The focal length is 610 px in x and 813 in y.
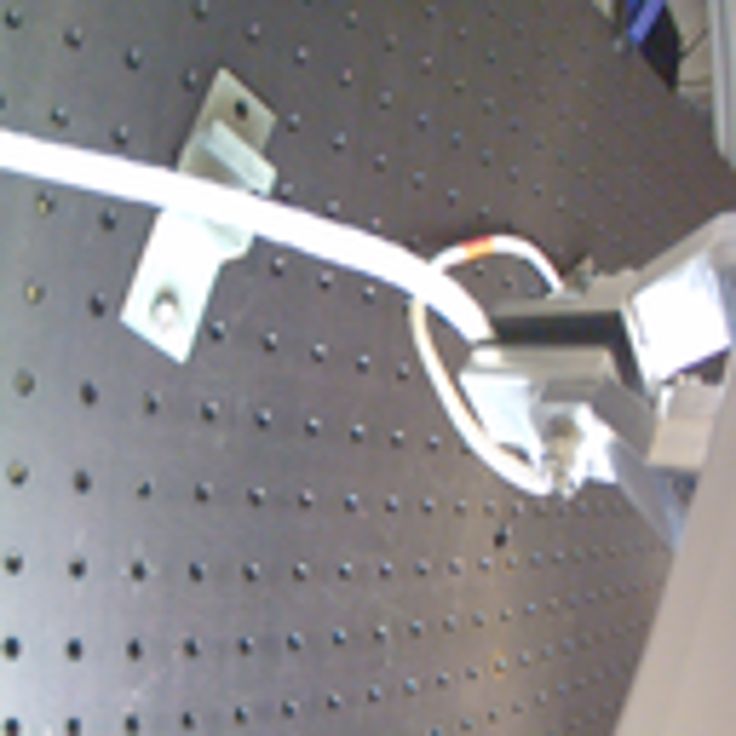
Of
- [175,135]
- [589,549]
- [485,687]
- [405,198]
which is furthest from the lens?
[589,549]

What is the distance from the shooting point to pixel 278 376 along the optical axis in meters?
0.26

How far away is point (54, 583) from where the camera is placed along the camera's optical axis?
20.1 cm

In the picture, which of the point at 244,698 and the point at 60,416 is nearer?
the point at 60,416

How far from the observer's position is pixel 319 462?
0.887 feet

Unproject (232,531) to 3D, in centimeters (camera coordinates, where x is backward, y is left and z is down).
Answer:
(-24.5, 5.4, 4.9)

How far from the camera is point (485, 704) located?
0.34 metres

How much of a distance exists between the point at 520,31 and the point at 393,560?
253 millimetres

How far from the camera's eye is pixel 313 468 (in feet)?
0.88

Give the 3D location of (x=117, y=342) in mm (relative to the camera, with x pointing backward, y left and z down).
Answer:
(-217, 92, -9)

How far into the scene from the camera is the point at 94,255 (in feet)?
0.69

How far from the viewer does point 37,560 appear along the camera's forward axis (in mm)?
197

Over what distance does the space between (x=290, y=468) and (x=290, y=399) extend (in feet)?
0.07

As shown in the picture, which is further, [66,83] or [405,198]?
[405,198]

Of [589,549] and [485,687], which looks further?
[589,549]

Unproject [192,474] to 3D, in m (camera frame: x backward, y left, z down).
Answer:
(-0.234, 0.068, 0.030)

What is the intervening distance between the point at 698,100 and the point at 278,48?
1406 mm

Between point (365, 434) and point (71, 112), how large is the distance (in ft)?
0.54

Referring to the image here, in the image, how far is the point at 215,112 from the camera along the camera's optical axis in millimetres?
237

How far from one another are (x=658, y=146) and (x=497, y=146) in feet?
0.71

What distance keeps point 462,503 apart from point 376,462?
0.208 feet

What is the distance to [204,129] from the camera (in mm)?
234

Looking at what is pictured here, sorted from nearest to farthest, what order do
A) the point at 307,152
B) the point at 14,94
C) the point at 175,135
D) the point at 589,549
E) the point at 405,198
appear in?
the point at 14,94
the point at 175,135
the point at 307,152
the point at 405,198
the point at 589,549
